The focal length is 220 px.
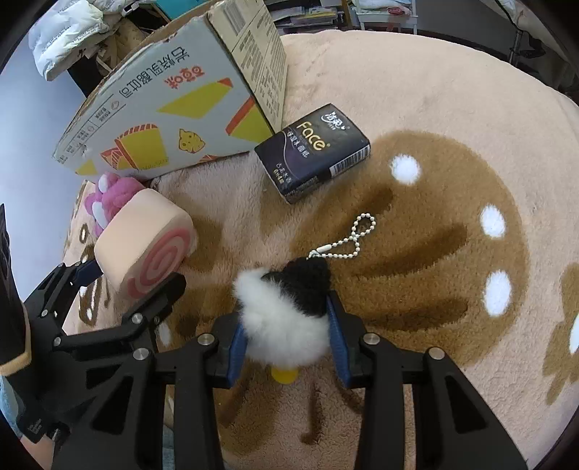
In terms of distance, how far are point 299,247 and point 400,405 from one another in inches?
4.16

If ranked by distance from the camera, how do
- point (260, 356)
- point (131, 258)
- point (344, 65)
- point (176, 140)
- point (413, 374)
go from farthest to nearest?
point (344, 65), point (176, 140), point (131, 258), point (260, 356), point (413, 374)

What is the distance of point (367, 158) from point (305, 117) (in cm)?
5.0

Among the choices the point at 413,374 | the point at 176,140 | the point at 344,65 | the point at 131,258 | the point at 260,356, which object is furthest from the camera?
the point at 344,65

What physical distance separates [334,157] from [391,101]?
86 millimetres

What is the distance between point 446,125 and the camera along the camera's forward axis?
12.0 cm

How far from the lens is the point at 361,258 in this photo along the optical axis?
0.123 meters

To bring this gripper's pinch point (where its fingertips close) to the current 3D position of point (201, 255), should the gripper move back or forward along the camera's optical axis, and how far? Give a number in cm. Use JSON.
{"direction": "forward", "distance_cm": 3.2}

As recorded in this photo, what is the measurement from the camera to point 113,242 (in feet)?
0.409

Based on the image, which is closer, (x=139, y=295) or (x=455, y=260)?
(x=455, y=260)

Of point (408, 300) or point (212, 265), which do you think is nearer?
point (408, 300)

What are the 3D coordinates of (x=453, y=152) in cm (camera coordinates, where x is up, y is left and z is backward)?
(6.1, -11.4, -11.5)

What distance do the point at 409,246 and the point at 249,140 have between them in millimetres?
128

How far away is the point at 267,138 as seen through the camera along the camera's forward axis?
5.80 inches

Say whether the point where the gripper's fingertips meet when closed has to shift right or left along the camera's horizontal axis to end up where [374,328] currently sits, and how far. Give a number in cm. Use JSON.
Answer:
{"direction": "right", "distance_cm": 4.7}

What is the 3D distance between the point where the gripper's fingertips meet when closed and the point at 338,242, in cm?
4.6

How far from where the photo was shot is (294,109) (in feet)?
0.553

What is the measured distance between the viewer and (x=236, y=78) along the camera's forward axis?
0.316ft

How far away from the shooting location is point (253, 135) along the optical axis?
14.3 cm

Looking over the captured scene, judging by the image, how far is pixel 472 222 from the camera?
10.3 centimetres

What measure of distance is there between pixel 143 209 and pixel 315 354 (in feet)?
0.478

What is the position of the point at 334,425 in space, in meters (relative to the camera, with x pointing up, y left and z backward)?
(-0.118, -0.029, -0.104)

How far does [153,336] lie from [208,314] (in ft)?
0.170

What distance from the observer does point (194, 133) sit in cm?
13.7

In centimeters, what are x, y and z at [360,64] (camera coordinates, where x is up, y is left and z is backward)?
(17.6, -7.2, -16.4)

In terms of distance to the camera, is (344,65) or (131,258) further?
(344,65)

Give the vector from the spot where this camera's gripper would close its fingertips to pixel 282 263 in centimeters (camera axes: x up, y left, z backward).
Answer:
(2.2, 0.5, -1.0)
